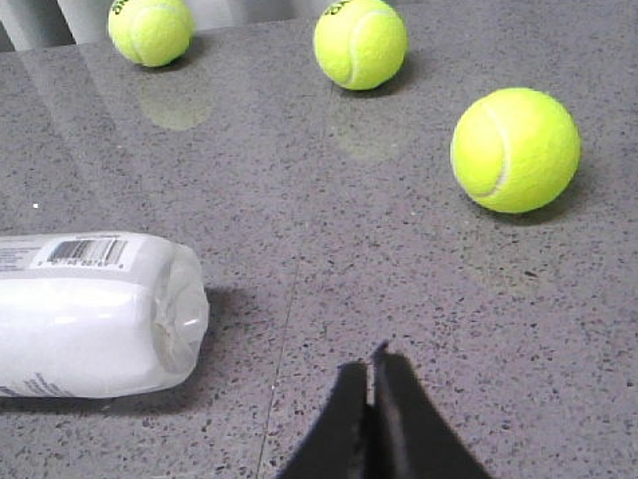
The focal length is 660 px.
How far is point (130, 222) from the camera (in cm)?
41.4
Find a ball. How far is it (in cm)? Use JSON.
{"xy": [518, 142], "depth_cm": 33.0}
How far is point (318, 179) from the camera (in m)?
0.42
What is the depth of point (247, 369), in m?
0.31
